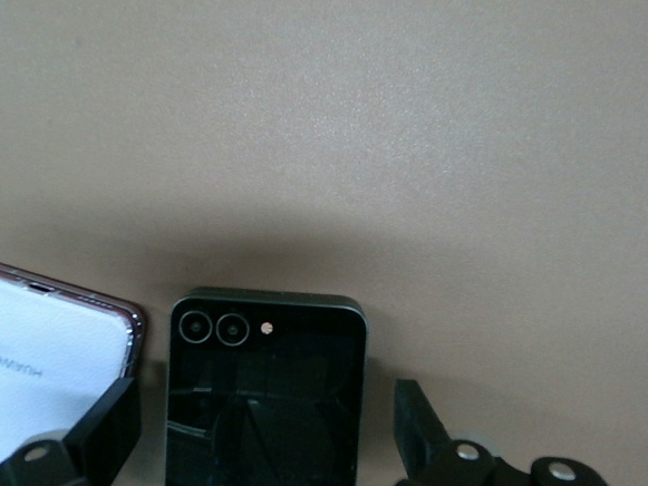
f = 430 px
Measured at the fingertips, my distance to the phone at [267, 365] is 2 centimeters.
